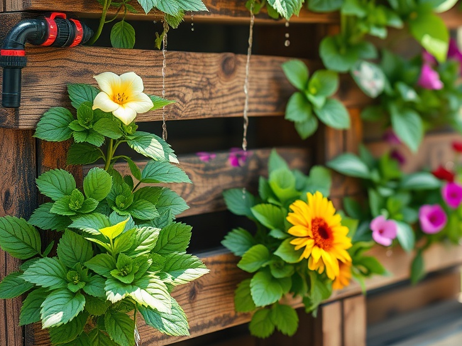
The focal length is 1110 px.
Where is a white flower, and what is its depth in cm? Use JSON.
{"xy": [122, 95], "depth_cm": 118.9}
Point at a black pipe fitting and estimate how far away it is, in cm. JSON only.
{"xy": [35, 36], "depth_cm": 116.0}
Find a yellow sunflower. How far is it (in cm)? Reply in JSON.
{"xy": [319, 234], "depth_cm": 134.5}
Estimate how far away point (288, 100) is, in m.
1.458
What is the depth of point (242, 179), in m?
1.414
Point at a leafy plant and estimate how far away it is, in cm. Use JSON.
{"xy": [99, 242], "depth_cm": 114.7}
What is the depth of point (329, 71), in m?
1.488
